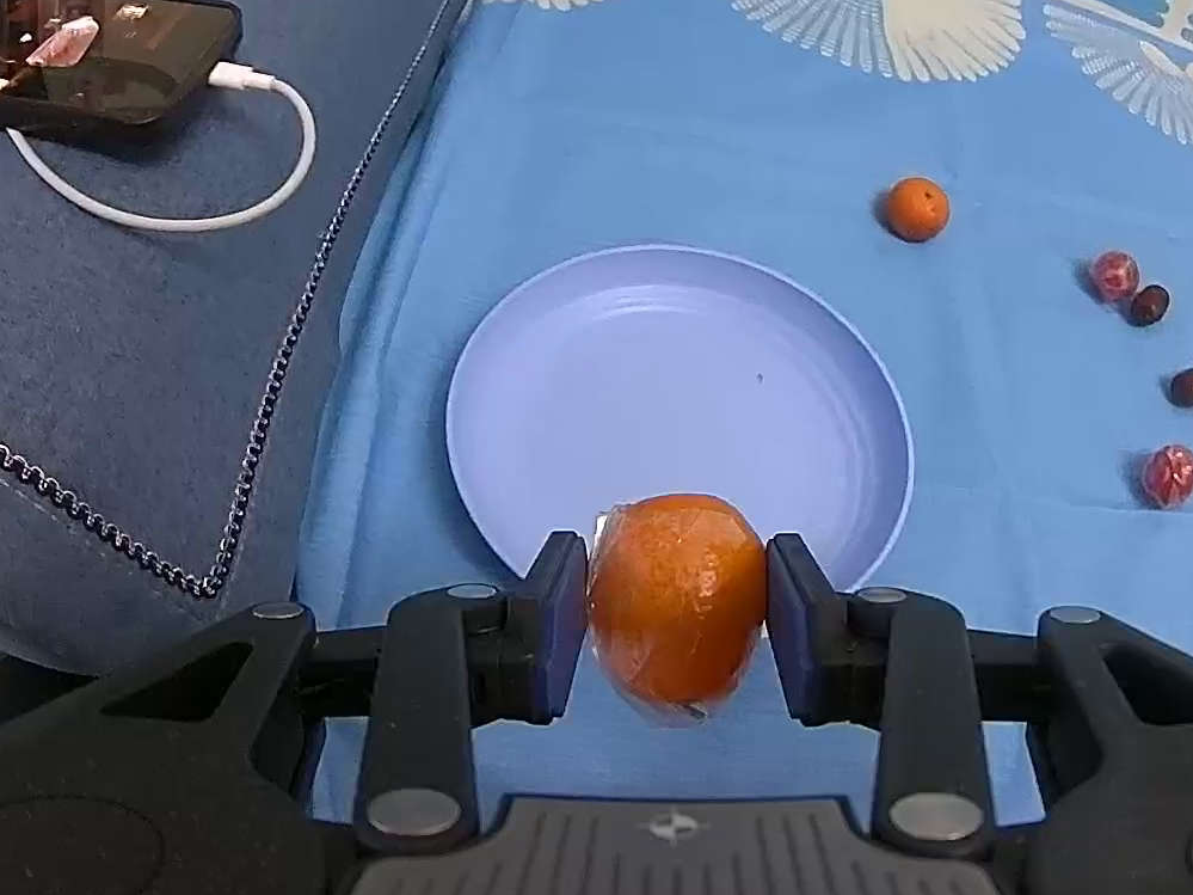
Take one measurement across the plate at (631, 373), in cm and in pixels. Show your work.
Real size ≈ 20.6 cm
Edge pixels: (446, 403), (907, 424)
Size in the image = √((907 - 446)² + (424 - 403)²) = 461 px
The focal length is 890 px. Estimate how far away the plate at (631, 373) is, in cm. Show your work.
Depth = focal length × real size / size in the image = 890 × 20.6 / 461 = 39.8 cm
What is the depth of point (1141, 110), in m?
0.647
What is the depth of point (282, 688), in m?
0.077
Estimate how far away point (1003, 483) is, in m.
0.417
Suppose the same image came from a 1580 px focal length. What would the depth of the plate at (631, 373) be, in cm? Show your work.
Depth = focal length × real size / size in the image = 1580 × 20.6 / 461 = 70.6 cm
